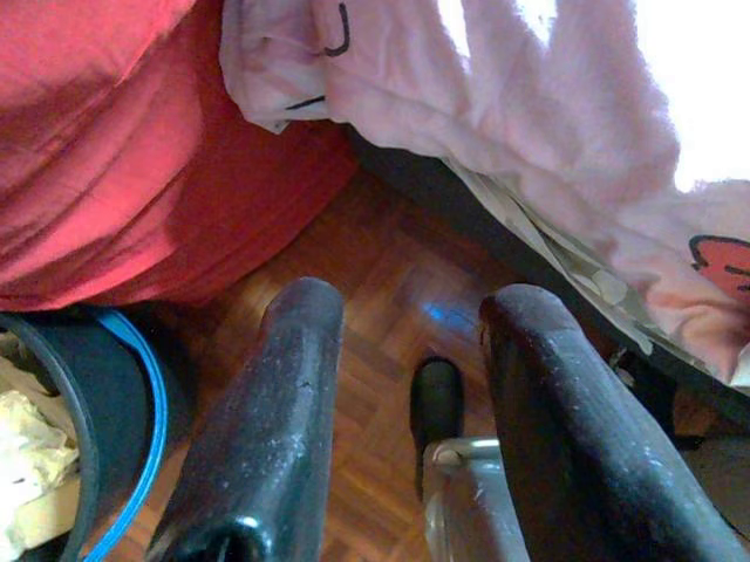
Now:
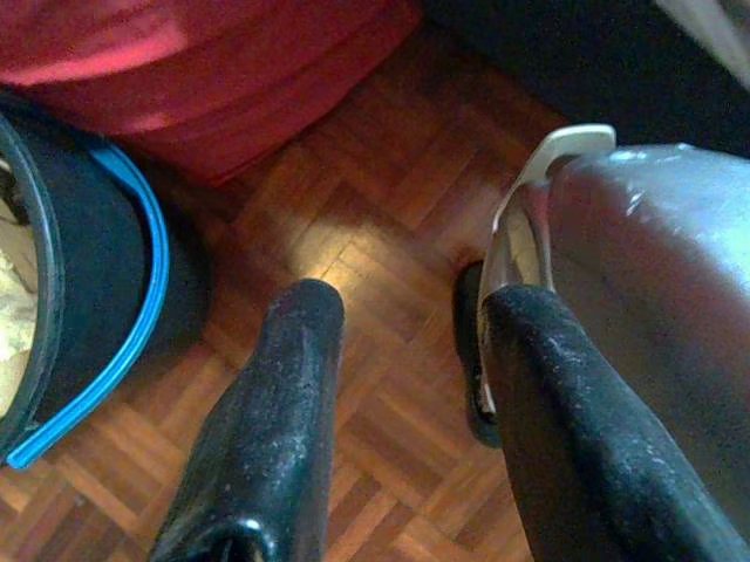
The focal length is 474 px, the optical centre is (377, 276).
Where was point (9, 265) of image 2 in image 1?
[34, 408]
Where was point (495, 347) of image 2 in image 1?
on the gripper
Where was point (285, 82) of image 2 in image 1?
[249, 242]
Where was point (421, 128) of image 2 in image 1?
[364, 252]
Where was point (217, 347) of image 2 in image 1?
hidden
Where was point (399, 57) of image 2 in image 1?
[343, 196]
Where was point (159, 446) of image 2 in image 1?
hidden
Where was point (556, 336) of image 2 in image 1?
on the gripper
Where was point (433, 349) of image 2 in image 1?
[384, 433]
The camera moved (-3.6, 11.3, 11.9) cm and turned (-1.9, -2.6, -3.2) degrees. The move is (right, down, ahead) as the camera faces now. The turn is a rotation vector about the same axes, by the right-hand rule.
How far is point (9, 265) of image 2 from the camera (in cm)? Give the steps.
Same point in image 1: (34, 408)
Lens distortion: small
Corrected for the turn = (34, 408) rotated by (1.9, 2.6, 3.2) degrees = (62, 369)
Shift in y = 369 - 265 = 104 px
Pixels from centre = 369 - 276 = 93 px
Depth = (focal length * move down - pixels from centre * move ahead) / shift = (474 * 11.3 - 93 * 11.9) / 104 = (5356.2 - 1106.7) / 104 = 4249.5 / 104 = 40.9 cm
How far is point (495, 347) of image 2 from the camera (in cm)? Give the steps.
Same point in image 1: it moves with the camera, so can't triangulate
Estimated depth ~ 9.4 cm
